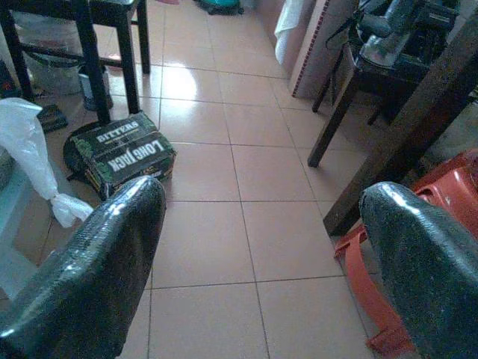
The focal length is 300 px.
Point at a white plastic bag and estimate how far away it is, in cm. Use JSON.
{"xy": [22, 137], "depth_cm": 51.0}
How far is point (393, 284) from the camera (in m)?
0.08
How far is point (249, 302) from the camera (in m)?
0.79
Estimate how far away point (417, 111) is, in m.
0.67
